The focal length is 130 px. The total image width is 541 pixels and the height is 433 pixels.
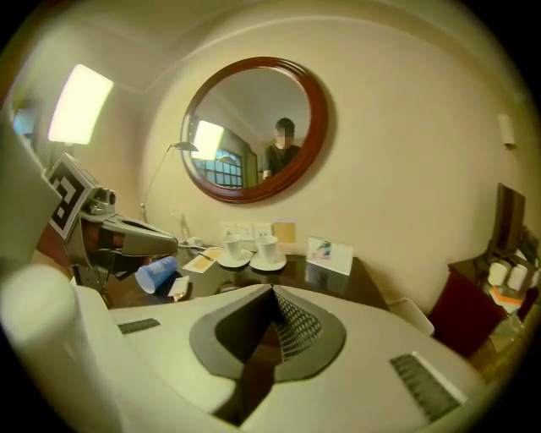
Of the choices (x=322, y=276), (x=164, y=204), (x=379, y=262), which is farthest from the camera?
(x=164, y=204)

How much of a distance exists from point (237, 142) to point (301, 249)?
1.889 feet

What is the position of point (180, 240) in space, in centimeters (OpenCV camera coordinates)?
(-59.4, 14.7, 72.3)

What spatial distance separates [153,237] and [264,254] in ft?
1.286

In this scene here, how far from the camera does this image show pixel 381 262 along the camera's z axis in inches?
18.17

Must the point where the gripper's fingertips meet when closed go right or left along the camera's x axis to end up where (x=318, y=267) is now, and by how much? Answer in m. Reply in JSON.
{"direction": "right", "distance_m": 0.188}

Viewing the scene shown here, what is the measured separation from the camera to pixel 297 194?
52.0cm

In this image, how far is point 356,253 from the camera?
49.2 cm

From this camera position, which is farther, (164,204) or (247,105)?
(164,204)

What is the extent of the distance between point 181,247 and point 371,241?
3.248ft

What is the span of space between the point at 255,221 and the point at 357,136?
57.8 cm

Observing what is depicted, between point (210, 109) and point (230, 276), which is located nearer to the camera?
point (230, 276)

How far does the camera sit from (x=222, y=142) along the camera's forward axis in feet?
1.820

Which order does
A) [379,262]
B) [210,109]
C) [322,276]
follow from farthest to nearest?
[210,109]
[379,262]
[322,276]

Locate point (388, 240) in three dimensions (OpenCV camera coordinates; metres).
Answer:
(0.512, 0.099, 0.439)

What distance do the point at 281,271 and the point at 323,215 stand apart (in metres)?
0.281

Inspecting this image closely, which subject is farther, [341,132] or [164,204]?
[164,204]

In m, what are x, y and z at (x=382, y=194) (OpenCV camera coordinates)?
(0.453, -0.095, 0.419)

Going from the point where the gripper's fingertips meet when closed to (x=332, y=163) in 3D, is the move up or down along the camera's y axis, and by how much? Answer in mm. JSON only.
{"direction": "up", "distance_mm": 270}

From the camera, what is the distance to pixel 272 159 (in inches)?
20.09

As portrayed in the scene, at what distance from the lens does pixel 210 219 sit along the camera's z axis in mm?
664

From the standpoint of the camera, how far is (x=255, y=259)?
1.716 feet

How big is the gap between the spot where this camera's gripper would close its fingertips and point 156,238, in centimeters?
14.3

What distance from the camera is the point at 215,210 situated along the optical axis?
0.644 m

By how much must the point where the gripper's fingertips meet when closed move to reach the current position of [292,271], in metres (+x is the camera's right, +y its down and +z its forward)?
(0.084, 0.146, 0.349)

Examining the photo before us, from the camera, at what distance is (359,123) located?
390mm

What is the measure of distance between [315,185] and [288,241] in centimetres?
27.1
